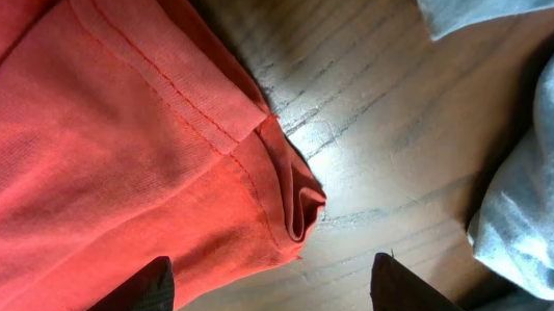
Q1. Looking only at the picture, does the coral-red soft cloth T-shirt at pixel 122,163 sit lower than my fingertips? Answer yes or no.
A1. No.

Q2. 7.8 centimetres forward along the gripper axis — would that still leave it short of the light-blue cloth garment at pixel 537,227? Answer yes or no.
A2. No.

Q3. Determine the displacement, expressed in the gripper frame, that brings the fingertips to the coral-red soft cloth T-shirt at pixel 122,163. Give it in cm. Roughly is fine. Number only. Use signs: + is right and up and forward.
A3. -5, 2, 3

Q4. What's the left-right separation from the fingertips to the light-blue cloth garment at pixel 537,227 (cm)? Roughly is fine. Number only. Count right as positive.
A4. 10

